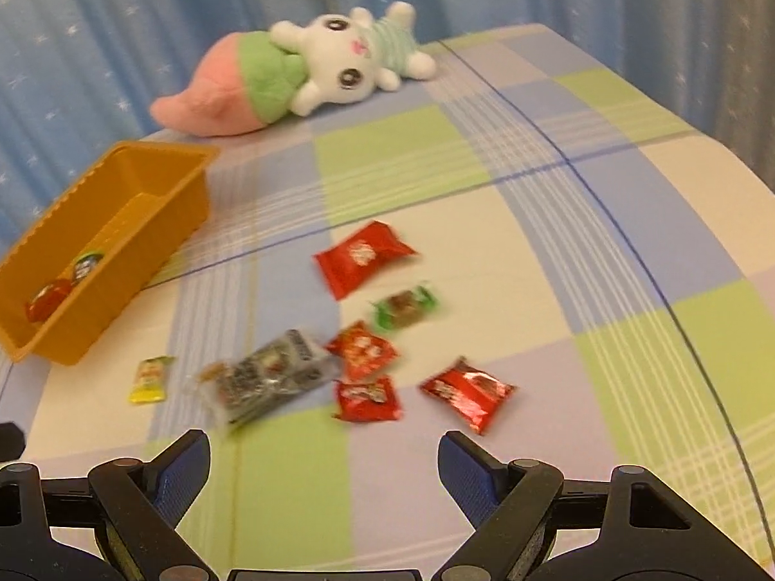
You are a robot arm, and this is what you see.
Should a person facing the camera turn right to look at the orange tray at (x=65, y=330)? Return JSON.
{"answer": "yes"}
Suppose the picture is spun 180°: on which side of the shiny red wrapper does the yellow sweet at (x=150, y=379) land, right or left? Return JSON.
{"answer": "right"}
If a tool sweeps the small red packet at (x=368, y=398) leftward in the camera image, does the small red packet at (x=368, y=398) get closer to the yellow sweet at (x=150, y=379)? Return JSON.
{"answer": "yes"}
